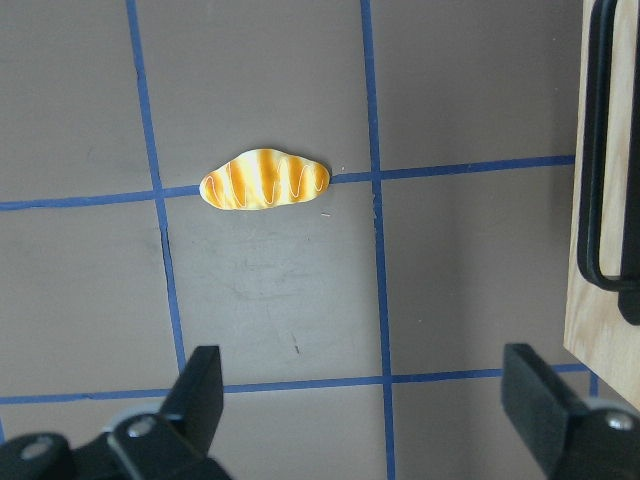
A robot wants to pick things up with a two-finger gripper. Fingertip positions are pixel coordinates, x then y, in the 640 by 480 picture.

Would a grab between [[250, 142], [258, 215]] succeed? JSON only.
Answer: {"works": true}

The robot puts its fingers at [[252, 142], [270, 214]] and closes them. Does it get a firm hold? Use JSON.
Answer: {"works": true}

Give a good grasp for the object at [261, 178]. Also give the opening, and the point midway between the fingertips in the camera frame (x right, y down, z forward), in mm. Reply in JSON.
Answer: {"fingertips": [[261, 139], [270, 215]], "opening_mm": 81, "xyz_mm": [-67, -64, 500]}

